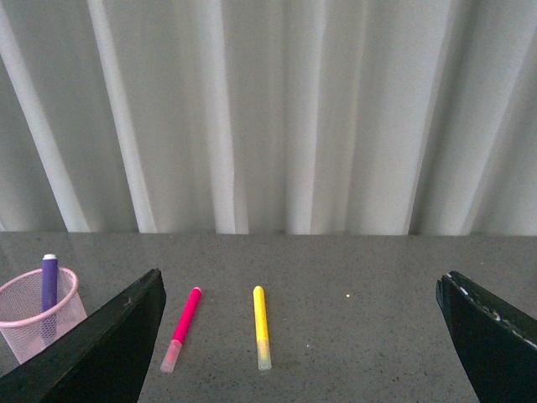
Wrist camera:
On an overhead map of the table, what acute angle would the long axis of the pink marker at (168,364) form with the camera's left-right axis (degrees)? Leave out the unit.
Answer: 84
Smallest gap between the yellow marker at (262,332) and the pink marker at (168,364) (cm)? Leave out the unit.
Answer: 7.6
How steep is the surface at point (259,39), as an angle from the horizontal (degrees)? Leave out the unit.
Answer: 86
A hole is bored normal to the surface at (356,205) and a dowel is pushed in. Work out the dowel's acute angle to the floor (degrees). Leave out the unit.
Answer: 5
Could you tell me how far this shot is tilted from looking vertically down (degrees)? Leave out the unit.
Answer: 63
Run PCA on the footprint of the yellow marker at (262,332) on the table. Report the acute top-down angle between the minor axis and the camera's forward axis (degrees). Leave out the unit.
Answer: 85
